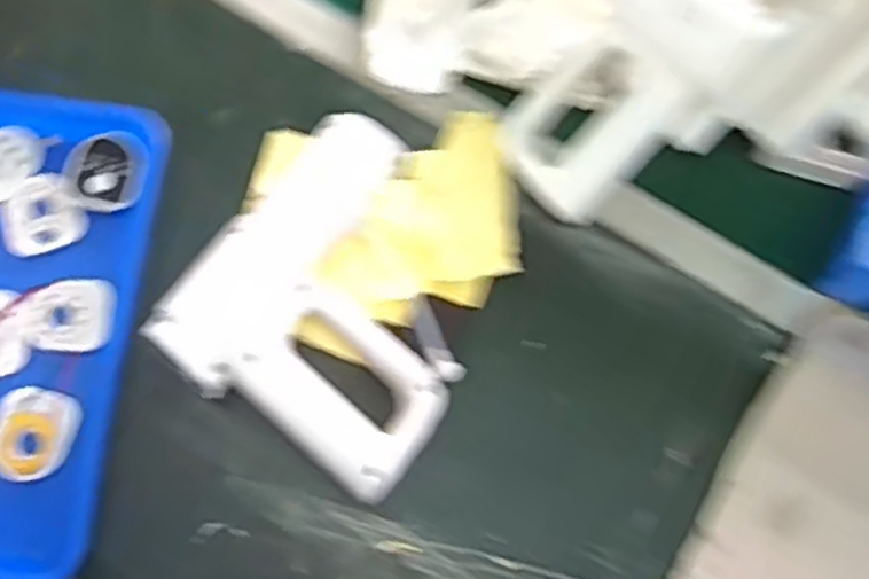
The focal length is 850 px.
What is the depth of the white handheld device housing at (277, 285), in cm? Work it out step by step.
Opposite edges: (406, 147), (199, 389)
Physical size ≈ 21.7 cm
Size in pixels = √((406 - 199)² + (389 - 147)²) = 318 px
Distance = focal length × physical size / size in pixels = 850 × 21.7 / 318 = 58.0 cm
